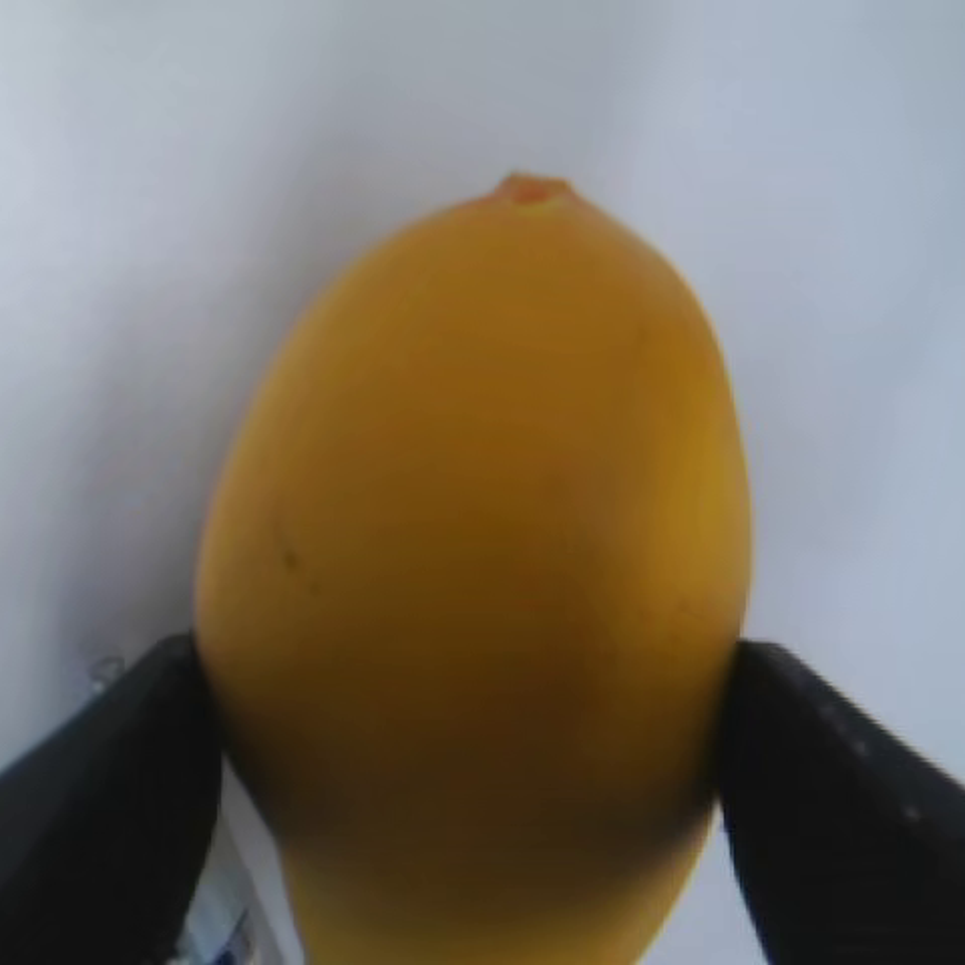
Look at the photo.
[request] What about the yellow-orange mango at (x=479, y=561), within 0.07 m of the jaw tips?
[reply] yes
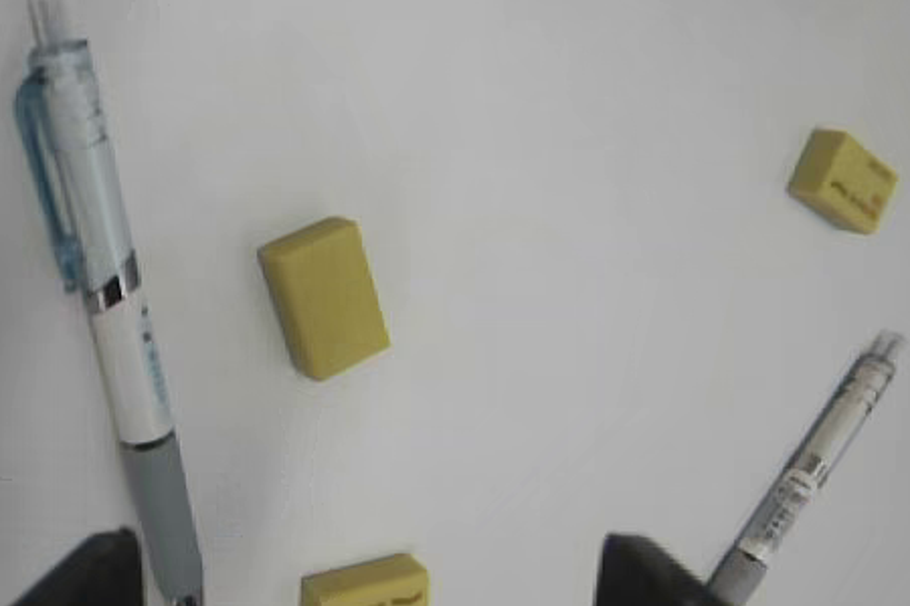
[request] What about the slim pen at (x=114, y=336), within 0.08 m of the jaw tips?
[reply] no
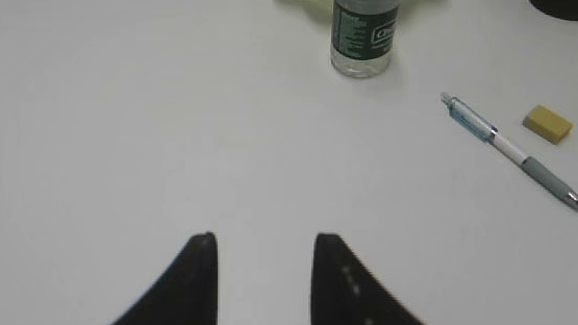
[request] What about the blue-and-grey click pen at (x=513, y=152), within 0.2 m of the jaw tips?
[reply] no
